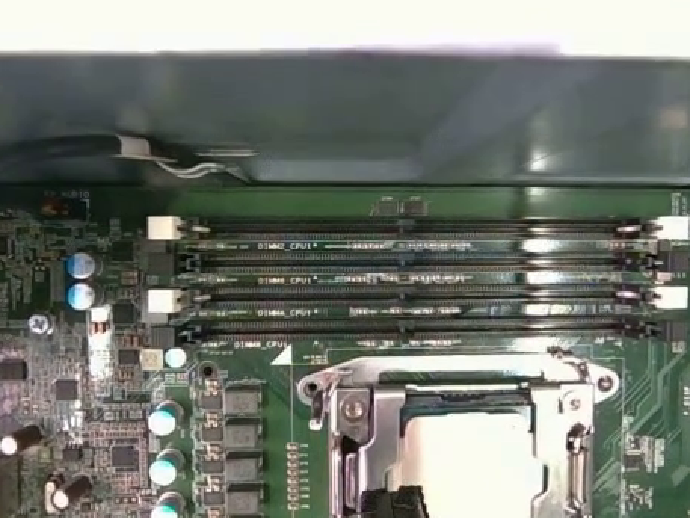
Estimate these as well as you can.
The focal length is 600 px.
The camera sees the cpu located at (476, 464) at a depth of 181 mm.
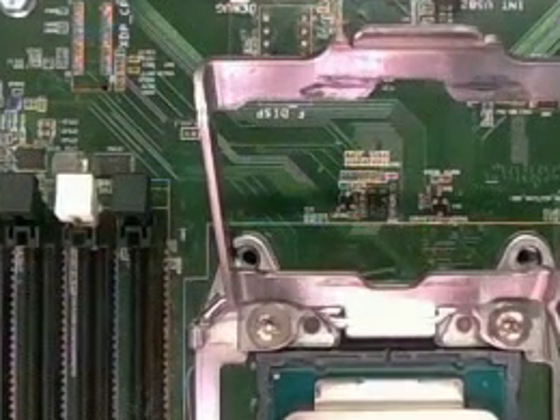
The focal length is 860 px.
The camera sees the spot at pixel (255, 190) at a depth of 172 mm.
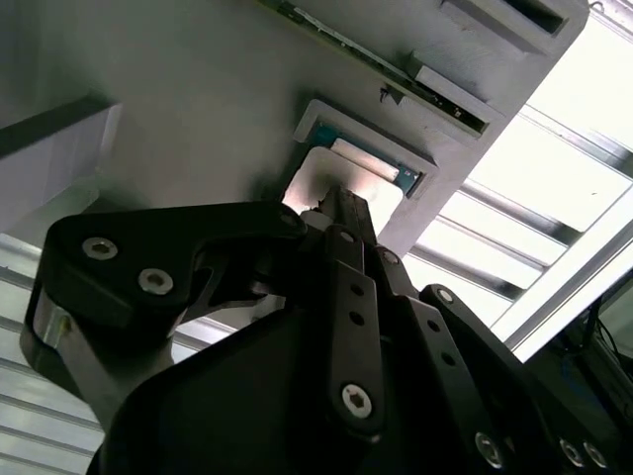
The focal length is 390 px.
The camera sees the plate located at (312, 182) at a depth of 158 mm.
